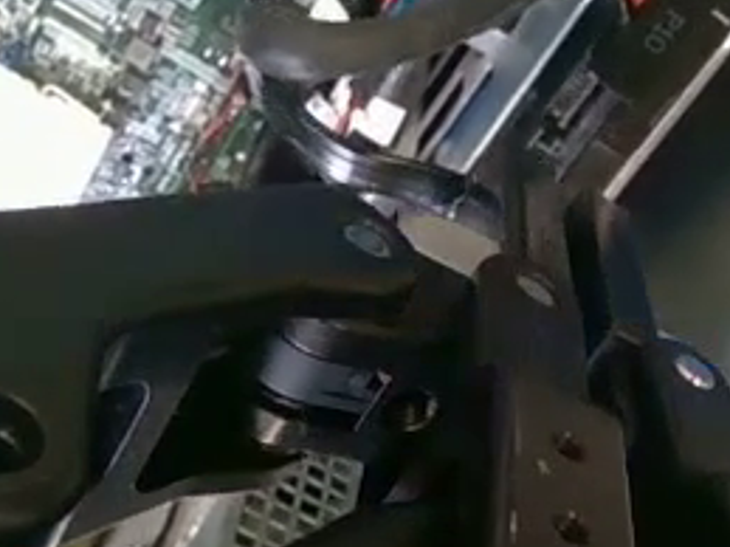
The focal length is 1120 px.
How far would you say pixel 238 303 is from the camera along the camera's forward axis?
0.099 meters

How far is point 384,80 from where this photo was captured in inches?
10.02

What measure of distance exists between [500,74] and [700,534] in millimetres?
111

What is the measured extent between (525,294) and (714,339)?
0.382 feet

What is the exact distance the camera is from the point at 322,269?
10.6cm

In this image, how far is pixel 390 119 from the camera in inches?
10.21

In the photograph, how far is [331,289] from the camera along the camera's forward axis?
0.345 ft

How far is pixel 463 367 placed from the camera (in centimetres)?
10.7

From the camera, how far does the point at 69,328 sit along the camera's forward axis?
0.085 meters

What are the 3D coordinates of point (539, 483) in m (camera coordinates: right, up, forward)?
(0.014, -0.017, 0.087)

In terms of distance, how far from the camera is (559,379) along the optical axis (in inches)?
4.13

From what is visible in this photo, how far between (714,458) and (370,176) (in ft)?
0.223

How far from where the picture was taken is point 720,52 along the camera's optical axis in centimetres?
16.5

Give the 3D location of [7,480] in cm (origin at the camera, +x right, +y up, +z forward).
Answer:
(-2.2, -1.3, 7.2)

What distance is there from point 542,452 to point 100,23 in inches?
9.92

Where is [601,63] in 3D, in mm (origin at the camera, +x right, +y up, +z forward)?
(36, 32, 168)
